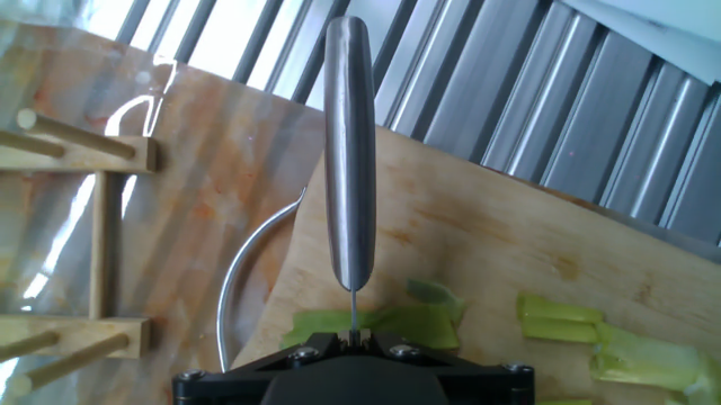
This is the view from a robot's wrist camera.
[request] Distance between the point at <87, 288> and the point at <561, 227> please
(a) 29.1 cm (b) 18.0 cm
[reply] a
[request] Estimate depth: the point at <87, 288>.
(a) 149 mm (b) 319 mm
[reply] b
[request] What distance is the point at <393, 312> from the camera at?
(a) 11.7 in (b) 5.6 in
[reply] a
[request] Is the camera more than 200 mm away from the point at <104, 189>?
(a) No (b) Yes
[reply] b
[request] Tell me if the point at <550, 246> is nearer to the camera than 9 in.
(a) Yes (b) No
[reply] b
